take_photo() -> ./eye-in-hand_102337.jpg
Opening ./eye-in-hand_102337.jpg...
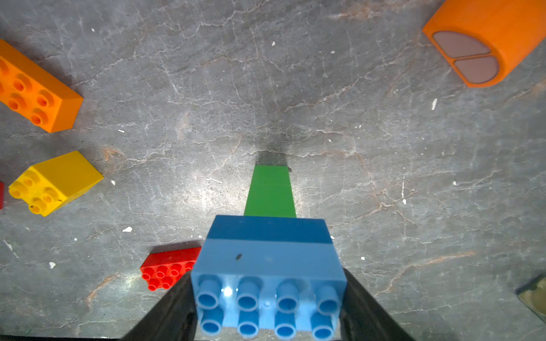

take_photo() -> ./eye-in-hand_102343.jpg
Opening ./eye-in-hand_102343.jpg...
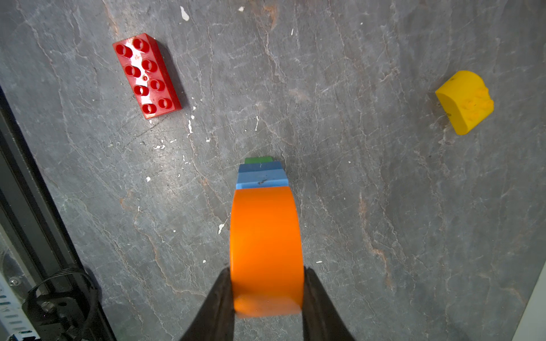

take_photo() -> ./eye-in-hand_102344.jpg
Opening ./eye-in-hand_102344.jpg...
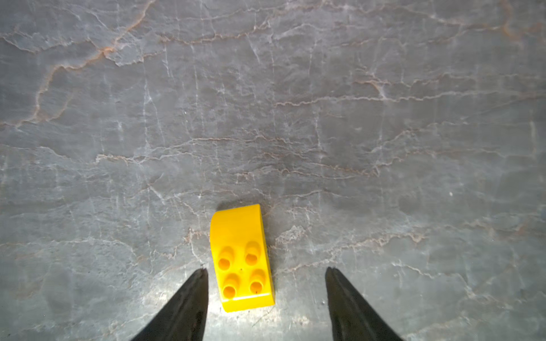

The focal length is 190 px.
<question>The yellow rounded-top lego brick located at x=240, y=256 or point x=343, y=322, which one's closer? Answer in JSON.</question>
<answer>{"result": "point x=343, y=322"}</answer>
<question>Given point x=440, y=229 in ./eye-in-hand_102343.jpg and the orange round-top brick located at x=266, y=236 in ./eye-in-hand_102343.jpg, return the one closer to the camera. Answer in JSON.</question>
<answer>{"result": "orange round-top brick located at x=266, y=236 in ./eye-in-hand_102343.jpg"}</answer>
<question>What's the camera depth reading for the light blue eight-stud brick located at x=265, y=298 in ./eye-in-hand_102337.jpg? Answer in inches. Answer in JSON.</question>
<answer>{"result_in": 3.1}</answer>
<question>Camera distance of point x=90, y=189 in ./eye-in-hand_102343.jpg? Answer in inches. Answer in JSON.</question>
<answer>{"result_in": 8.8}</answer>
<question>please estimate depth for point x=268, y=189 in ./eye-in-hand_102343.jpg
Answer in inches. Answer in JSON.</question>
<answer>{"result_in": 4.2}</answer>
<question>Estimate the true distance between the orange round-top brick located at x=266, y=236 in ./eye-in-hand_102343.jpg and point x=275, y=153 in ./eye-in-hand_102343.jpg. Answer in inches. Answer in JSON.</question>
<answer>{"result_in": 5.8}</answer>
